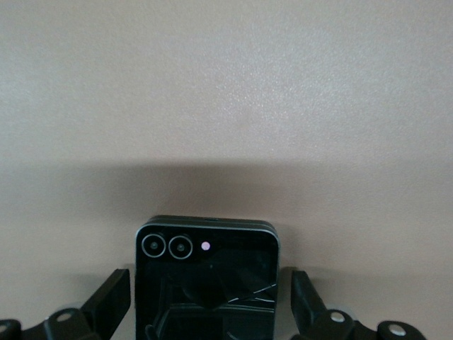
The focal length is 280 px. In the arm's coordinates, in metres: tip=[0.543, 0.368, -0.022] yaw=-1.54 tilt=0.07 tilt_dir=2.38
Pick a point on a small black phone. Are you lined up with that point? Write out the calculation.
Small black phone: at (207, 279)
Spot straight below the gripper: (211, 276)
Error right in the image ≈ 0.001 m
Error up in the image ≈ 0.014 m
Image right, in the arm's axes = (cos(yaw), sin(yaw)) = (cos(-1.54), sin(-1.54)) = (0.031, -1.000)
Image up, in the arm's axes = (-sin(yaw), cos(yaw)) = (1.000, 0.031)
Move = error right · image right + error up · image up = 0.001 · (0.031, -1.000) + 0.014 · (1.000, 0.031) = (0.014, -0.001) m
Target = tip + move = (0.543, 0.368) + (0.014, -0.001) = (0.557, 0.367) m
Length of the move = √(0.014² + (-0.001)²) = 0.014 m
Lined up (within 0.02 m)? 0.014 < 0.02, so yes
